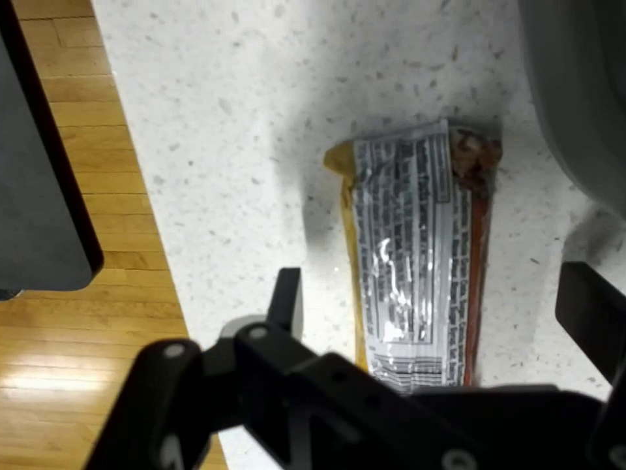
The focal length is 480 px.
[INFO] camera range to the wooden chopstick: can't see any wooden chopstick
[INFO] pixel of the yellow-wrapped bar: (414, 249)
